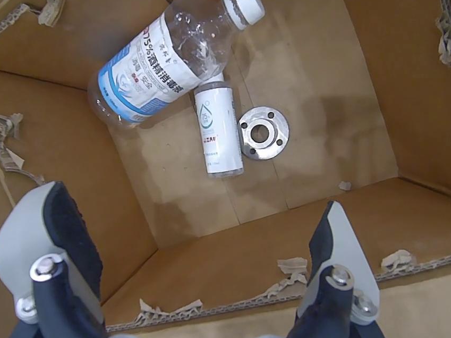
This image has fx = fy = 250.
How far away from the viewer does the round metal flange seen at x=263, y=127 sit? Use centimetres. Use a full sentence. Along the camera's viewing axis, the round metal flange seen at x=263, y=127 is 27.0 cm out.
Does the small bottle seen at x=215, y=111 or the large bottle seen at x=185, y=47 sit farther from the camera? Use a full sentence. Seen from the camera, of the small bottle seen at x=215, y=111 and the large bottle seen at x=185, y=47 the further one is the small bottle.
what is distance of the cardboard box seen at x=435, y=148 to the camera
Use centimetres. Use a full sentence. The estimated depth of the cardboard box seen at x=435, y=148 from the camera is 17.9 cm.
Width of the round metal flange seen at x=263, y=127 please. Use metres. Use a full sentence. The span of the round metal flange seen at x=263, y=127 from edge to edge is 0.049 m.
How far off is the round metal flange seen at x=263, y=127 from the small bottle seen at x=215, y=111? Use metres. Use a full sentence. As the crow flies, the small bottle seen at x=215, y=111 to the round metal flange seen at x=263, y=127 is 0.058 m.
